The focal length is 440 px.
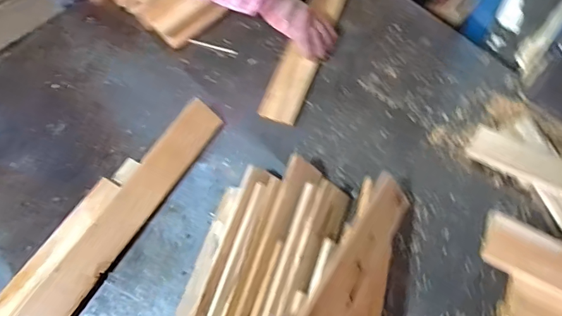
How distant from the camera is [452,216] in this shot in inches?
30.33

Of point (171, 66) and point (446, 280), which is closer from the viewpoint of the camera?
point (446, 280)

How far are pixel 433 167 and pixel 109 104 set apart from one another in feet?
2.152

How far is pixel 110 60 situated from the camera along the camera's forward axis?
967mm

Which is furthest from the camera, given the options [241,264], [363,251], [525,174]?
[525,174]

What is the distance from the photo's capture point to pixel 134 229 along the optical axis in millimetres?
779

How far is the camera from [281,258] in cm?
70.8

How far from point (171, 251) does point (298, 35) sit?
48.0cm

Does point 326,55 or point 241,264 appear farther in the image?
point 326,55

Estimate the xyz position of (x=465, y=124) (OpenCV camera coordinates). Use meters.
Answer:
(0.358, -0.065, 0.844)

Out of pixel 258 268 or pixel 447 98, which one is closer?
pixel 258 268

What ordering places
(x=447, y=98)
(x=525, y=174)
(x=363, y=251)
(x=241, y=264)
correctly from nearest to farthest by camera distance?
(x=363, y=251)
(x=241, y=264)
(x=525, y=174)
(x=447, y=98)

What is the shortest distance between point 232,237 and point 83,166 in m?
0.345

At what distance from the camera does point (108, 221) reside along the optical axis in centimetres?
75.5

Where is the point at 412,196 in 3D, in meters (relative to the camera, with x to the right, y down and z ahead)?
(0.238, 0.071, 0.787)

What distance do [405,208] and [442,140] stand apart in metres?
0.168

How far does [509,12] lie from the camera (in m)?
0.824

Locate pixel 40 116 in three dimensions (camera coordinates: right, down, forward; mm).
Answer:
(-479, -82, 910)

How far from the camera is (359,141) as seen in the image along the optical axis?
84.2 centimetres

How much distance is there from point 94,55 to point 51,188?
31.0 centimetres

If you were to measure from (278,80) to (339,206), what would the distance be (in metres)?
0.290

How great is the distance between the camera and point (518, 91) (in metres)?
0.871

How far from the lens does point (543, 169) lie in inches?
30.62
